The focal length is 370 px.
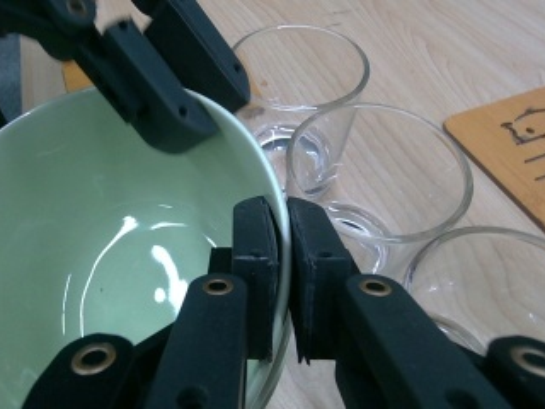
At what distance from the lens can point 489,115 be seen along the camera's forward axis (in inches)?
11.63

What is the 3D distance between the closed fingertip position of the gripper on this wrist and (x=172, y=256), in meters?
0.075

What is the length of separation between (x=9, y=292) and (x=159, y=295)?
6.2cm

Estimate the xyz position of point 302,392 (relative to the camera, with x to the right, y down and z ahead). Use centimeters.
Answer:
(1.4, 9.0, 17.9)

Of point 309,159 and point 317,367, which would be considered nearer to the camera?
point 317,367

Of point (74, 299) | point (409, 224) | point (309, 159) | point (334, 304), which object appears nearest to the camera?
point (334, 304)

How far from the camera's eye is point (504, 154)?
271 millimetres

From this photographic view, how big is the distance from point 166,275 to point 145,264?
0.037 ft

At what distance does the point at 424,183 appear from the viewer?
0.846 feet

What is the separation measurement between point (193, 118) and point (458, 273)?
0.184 m

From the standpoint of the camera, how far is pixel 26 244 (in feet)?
0.498

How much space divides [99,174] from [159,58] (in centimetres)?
7.7

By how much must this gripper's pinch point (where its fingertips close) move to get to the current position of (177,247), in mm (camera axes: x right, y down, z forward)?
(-44, 14, 55)

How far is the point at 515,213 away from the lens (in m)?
0.246

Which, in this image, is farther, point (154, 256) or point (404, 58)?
point (404, 58)

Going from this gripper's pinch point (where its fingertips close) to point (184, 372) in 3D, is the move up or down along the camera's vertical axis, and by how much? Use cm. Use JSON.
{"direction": "down", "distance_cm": 1.6}

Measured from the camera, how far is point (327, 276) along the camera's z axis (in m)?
0.075

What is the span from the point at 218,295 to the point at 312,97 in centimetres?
26.8

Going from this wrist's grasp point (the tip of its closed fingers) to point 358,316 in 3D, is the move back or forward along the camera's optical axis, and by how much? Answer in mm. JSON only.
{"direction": "back", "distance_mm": 48}

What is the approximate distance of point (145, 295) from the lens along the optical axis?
0.169 m

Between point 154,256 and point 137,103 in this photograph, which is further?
point 154,256

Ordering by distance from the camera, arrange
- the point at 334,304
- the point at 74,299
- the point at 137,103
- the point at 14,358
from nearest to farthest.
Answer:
the point at 334,304
the point at 137,103
the point at 14,358
the point at 74,299

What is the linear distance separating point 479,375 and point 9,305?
0.169 metres

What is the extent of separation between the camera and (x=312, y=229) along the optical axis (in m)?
0.086

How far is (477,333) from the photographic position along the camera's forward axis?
0.200m

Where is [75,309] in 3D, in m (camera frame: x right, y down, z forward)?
(-0.093, 0.049, 0.166)

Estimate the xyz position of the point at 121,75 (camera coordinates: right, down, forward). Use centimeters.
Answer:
(-4.3, -3.6, 10.1)
